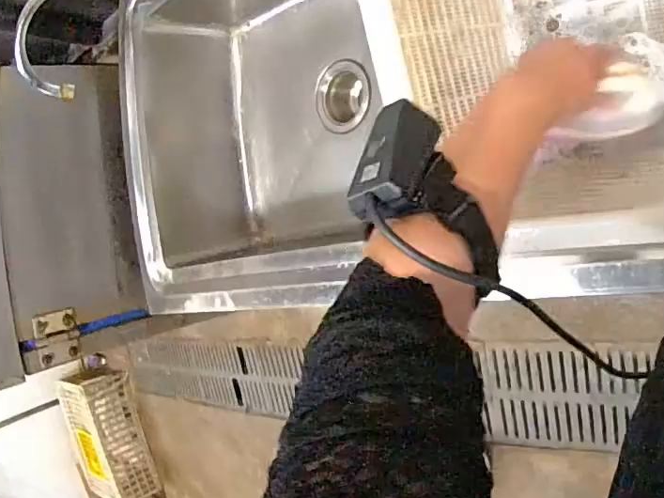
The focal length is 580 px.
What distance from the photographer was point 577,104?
424 mm

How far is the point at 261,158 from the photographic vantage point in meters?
1.074

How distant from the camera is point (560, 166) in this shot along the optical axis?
1.834 ft

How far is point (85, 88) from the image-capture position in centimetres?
103.8

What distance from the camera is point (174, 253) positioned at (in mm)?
955

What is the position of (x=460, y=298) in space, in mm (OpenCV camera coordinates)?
(68, 26, 302)

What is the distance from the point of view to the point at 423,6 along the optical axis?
1.748 ft

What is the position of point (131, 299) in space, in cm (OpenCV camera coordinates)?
(-37.4, 8.1, 101.5)

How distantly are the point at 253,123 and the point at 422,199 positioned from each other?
82.5cm

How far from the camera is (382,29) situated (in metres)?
0.514

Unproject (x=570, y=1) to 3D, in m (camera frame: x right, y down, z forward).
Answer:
(0.235, -0.271, 0.544)

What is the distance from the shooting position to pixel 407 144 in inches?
11.86

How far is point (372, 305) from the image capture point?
27.1 centimetres
